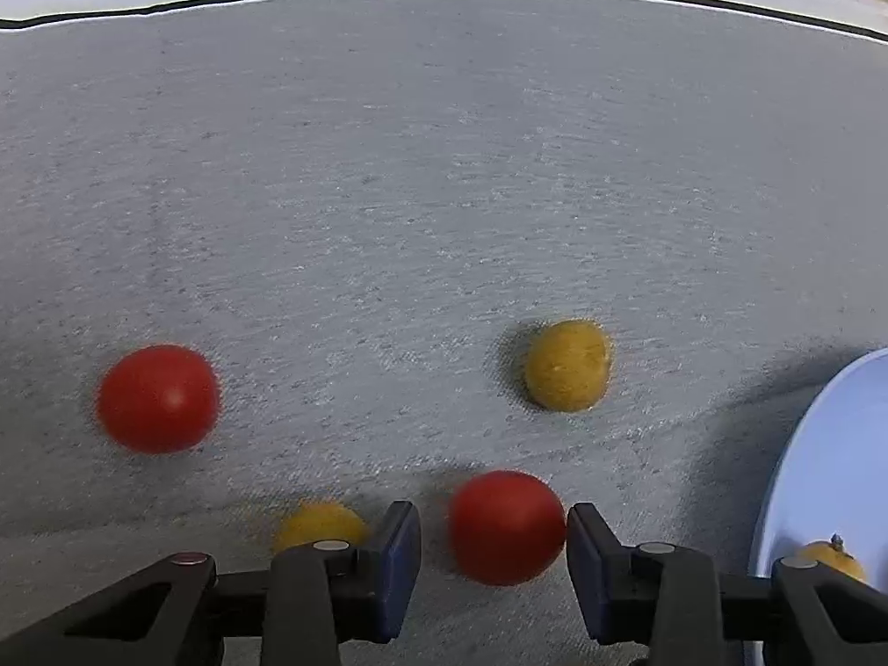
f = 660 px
Is the width of the yellow fruit near <568, 364> larger than 1 centimeter?
Yes
What should the robot do to move the red fruit near <507, 526> to where the yellow fruit near <568, 364> is? Give the distances along the camera's left/right, up/down and forward/back.
2 centimeters right, 4 centimeters up, 4 centimeters forward
